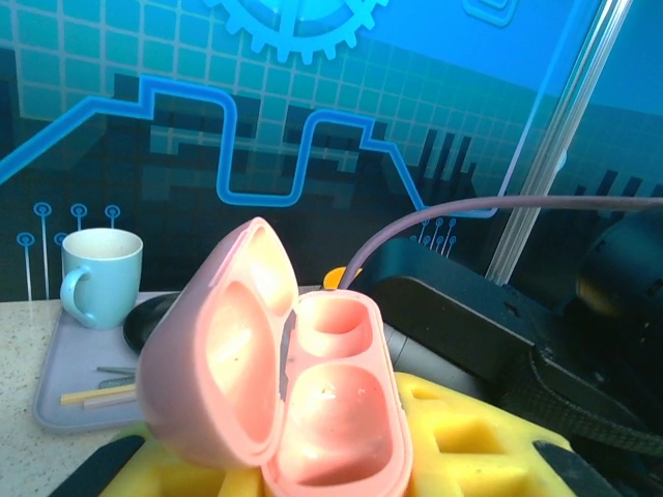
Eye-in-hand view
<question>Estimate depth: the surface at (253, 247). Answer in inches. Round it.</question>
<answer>3</answer>
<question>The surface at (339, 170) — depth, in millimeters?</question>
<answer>645</answer>
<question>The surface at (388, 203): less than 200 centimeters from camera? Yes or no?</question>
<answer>Yes.</answer>
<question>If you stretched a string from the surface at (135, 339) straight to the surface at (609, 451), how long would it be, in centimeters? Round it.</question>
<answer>46</answer>
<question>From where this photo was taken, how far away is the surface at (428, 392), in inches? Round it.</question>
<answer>3</answer>
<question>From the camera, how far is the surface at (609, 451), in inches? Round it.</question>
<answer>5</answer>
